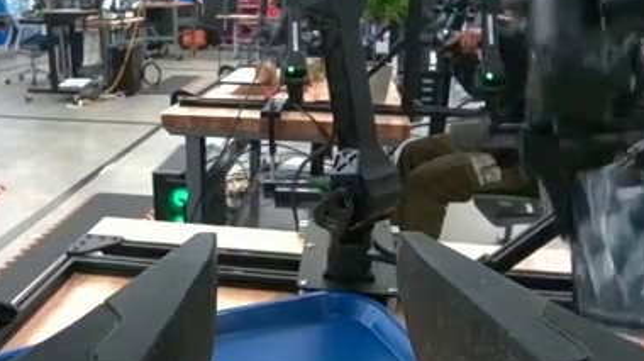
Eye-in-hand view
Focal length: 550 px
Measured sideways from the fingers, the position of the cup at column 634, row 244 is 10.2 inches to the right.
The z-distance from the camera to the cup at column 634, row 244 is 15.6 inches.
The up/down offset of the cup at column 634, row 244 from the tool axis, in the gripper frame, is 5.4 inches down.
